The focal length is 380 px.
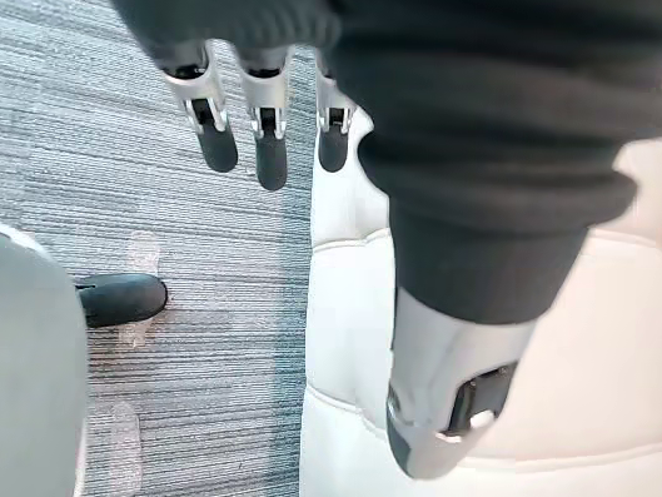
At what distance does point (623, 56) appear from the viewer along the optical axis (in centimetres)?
5.1

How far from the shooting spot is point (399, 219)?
0.218ft

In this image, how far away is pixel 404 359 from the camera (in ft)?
0.25

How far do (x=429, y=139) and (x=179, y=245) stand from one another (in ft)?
1.90

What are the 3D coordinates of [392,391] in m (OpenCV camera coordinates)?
(0.014, 0.032, 0.083)

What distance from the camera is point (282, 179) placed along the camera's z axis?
19.0 centimetres

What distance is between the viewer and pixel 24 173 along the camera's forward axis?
503 millimetres

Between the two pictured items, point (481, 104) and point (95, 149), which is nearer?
point (481, 104)

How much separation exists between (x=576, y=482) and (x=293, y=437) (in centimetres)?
43.0

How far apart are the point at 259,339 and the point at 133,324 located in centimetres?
18.9

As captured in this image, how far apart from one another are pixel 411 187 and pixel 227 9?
4.4cm

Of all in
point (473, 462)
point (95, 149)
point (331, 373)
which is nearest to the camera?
point (473, 462)

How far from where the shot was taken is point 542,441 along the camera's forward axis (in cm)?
29.5

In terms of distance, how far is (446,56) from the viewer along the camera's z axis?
0.170 feet

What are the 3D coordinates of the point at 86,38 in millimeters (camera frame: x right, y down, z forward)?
(-357, -307, 557)

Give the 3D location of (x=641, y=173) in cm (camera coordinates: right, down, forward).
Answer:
(33.0, -8.0, 41.0)

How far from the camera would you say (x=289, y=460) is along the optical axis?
61.4 centimetres

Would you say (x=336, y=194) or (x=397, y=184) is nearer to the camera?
(x=397, y=184)

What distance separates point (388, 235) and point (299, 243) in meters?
0.34

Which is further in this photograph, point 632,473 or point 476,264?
point 632,473

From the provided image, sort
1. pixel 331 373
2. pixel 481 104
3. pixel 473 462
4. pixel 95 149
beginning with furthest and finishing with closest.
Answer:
pixel 95 149 → pixel 331 373 → pixel 473 462 → pixel 481 104

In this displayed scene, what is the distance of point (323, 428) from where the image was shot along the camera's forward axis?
0.41 m
